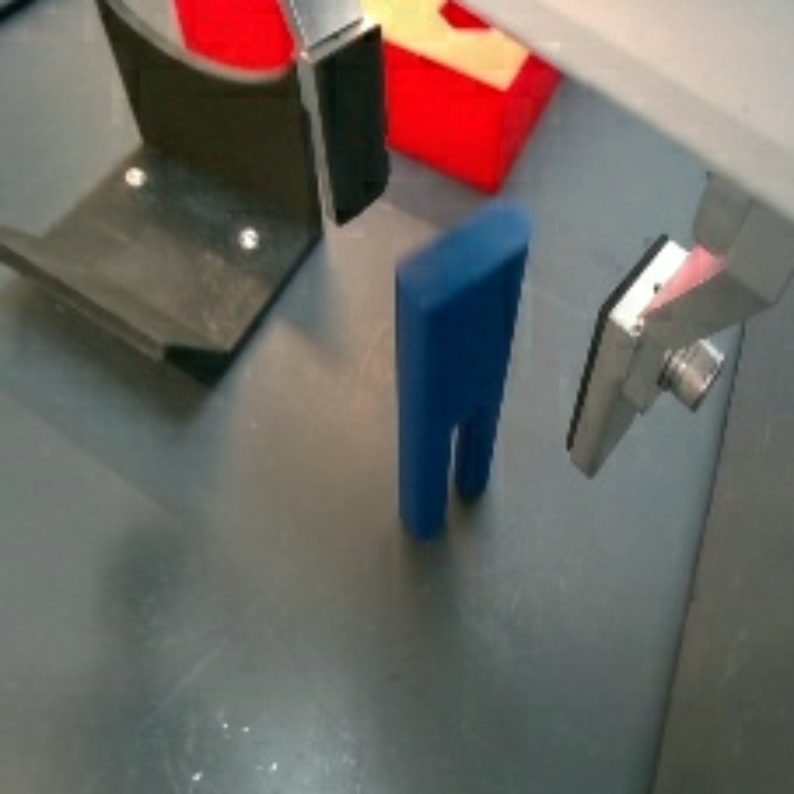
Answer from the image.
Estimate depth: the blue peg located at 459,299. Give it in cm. 14cm, roughly.
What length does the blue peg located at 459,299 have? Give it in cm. I'd say 10cm.
